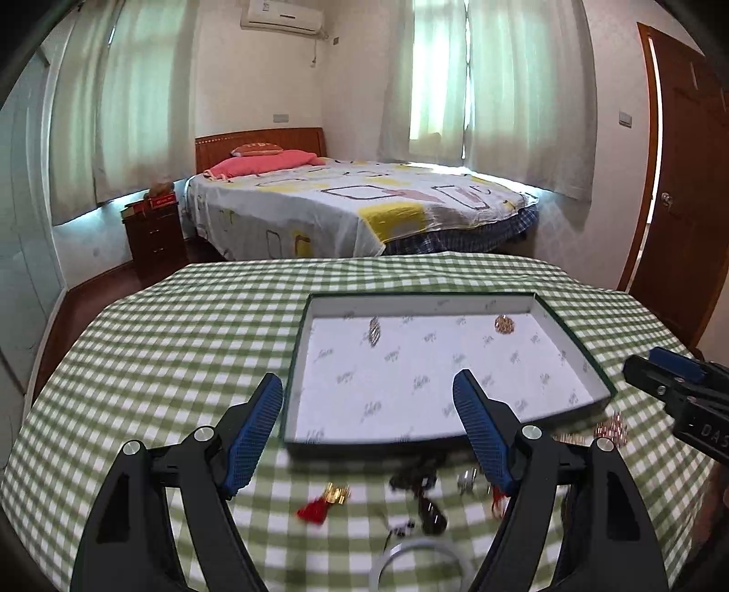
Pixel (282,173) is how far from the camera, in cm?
The depth is 164 cm.
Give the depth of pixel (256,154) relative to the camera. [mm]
About 1856 mm.
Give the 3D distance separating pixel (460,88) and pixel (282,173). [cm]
Just about 136 cm.
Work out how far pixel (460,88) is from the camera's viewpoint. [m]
Close to 1.40 m.
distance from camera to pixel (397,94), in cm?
About 171 cm from the camera.
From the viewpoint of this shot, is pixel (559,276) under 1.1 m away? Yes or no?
yes
